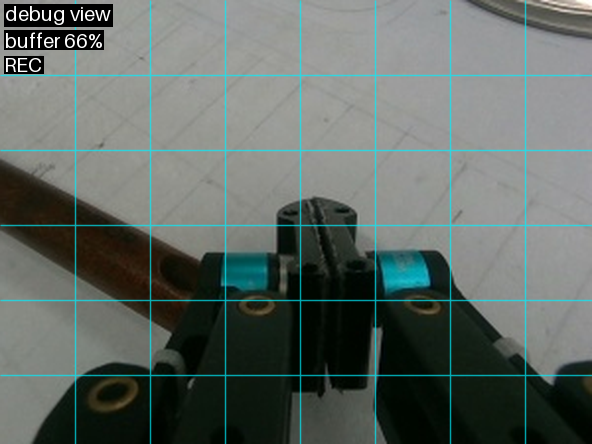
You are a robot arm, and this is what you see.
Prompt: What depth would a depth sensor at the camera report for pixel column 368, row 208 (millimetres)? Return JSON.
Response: {"estimate_mm": 120}

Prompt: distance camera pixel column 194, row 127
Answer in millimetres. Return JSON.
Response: {"estimate_mm": 138}

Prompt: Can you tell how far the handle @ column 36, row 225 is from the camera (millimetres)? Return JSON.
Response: {"estimate_mm": 108}

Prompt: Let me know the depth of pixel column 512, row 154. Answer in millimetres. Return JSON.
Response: {"estimate_mm": 126}

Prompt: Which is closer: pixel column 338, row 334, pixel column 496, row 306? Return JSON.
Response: {"estimate": "pixel column 338, row 334"}

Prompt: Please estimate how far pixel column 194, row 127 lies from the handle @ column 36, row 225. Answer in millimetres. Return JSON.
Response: {"estimate_mm": 56}

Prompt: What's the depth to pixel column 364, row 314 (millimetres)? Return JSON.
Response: {"estimate_mm": 74}

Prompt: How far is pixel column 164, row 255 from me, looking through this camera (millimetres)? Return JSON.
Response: {"estimate_mm": 93}

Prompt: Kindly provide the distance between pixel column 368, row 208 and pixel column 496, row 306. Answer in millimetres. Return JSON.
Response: {"estimate_mm": 40}

